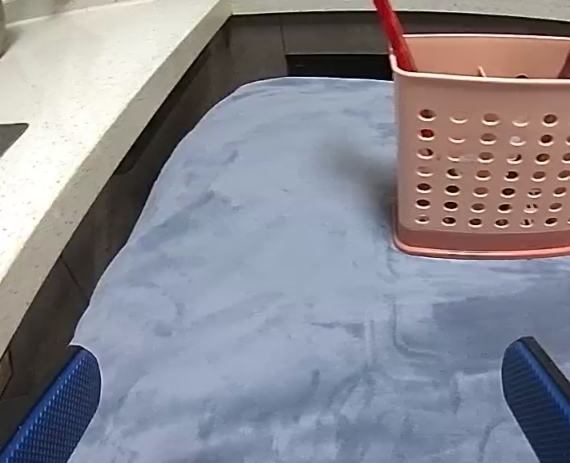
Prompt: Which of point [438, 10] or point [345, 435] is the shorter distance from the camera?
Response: Point [345, 435]

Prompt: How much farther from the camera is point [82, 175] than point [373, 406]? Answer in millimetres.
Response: Roughly 138 mm

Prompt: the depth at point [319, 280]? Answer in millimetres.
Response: Roughly 344 mm

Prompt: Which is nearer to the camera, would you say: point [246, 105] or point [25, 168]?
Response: Point [25, 168]

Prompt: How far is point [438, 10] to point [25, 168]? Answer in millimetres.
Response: Roughly 603 mm

